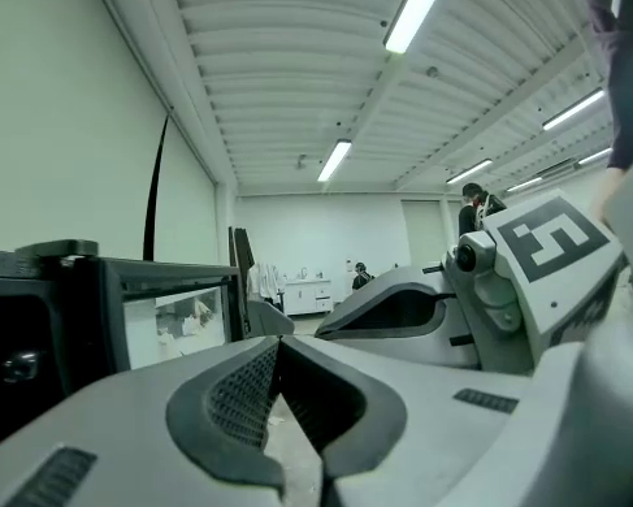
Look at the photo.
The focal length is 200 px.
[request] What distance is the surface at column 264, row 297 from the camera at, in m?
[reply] Looks like 2.777 meters.
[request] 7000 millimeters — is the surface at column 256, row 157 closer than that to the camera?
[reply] yes
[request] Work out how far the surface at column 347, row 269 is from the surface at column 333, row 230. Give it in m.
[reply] roughly 0.901 meters
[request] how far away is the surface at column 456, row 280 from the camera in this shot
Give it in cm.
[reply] Maybe 12.3 centimeters.
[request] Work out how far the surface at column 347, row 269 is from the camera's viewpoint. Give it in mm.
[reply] The depth is 4280 millimeters.
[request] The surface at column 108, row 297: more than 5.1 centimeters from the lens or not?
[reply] yes
